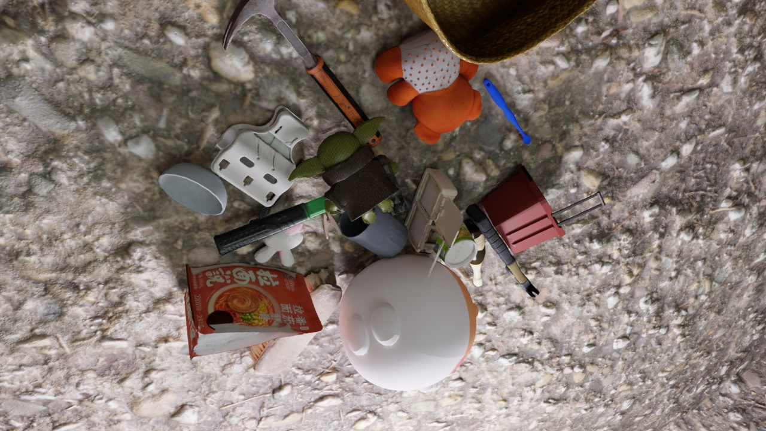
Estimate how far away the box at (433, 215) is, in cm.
99.0
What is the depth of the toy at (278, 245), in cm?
98.7
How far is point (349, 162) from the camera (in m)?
0.840
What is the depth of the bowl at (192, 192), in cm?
84.4
